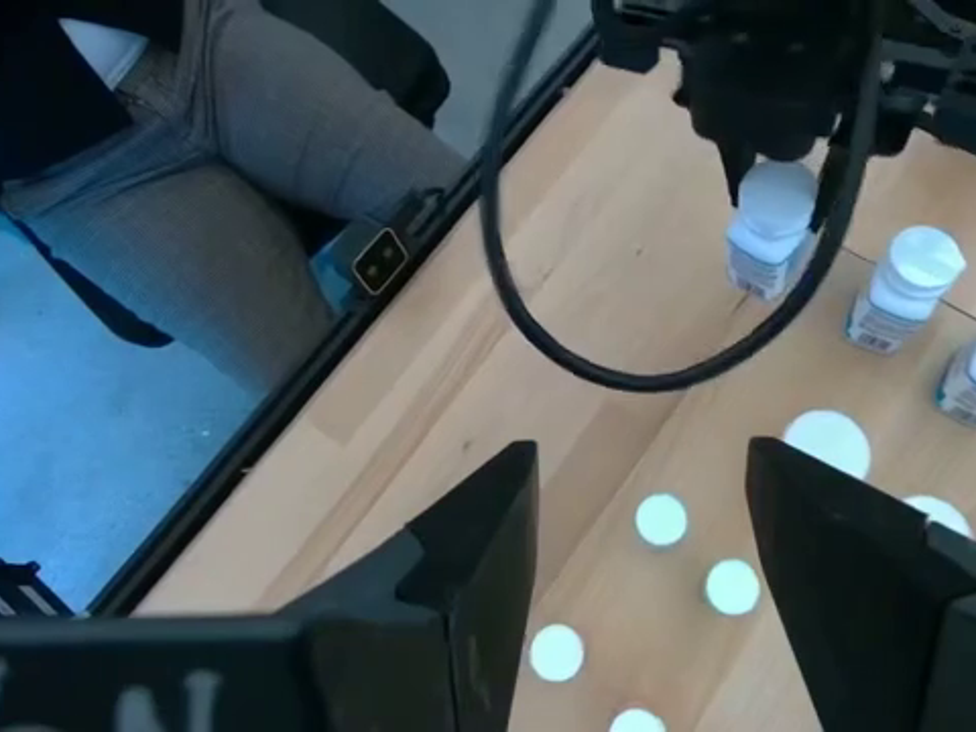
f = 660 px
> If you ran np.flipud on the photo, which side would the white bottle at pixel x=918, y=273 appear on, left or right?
right
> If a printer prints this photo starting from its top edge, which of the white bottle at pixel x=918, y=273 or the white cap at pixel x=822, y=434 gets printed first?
the white bottle
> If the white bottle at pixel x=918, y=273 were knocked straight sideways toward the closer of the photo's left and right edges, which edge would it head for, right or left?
right
